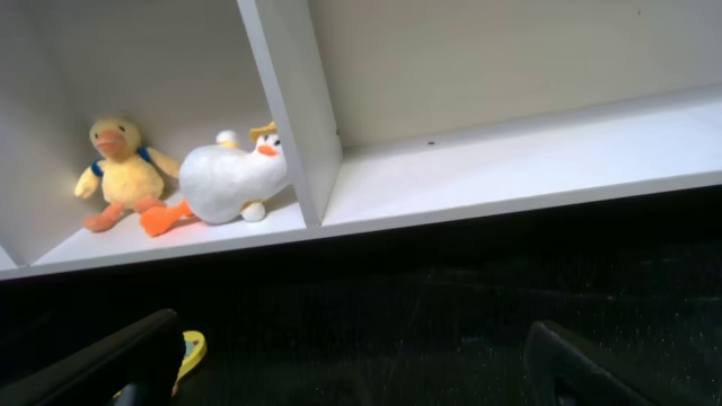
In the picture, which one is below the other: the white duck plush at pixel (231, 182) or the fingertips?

the fingertips

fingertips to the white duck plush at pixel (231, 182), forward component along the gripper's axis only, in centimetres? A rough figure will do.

23 centimetres

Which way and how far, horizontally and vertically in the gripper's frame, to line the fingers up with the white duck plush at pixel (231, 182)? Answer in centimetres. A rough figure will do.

left: 12 centimetres and down: 7 centimetres

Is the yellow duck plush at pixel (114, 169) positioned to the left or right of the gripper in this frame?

left

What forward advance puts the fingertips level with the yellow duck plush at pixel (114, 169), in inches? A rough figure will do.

12 inches

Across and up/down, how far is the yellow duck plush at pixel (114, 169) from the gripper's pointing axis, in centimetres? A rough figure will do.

left: 29 centimetres and down: 9 centimetres

